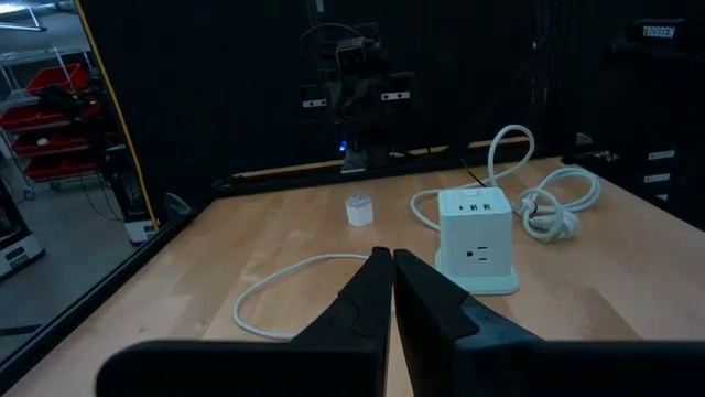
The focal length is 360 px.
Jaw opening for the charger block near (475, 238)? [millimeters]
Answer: 67 millimeters.
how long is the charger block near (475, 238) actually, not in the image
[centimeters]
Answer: 11.0 centimeters.
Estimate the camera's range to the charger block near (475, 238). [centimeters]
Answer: 34.5 centimeters.
